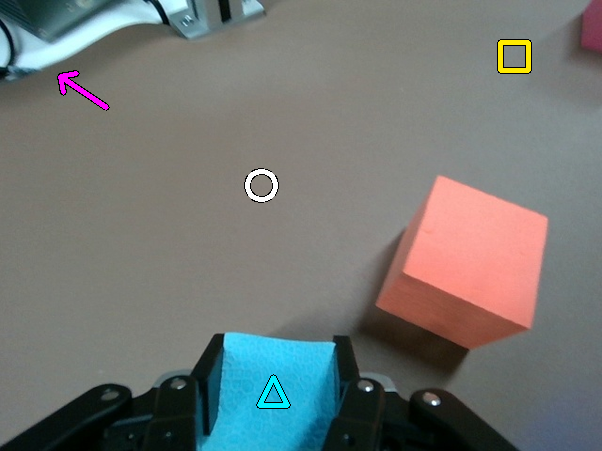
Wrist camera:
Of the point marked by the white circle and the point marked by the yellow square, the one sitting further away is the point marked by the yellow square.
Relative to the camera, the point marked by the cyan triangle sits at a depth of 13.6cm.
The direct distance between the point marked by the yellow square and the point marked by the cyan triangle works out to 35.9cm.
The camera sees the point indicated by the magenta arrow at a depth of 30.0cm.
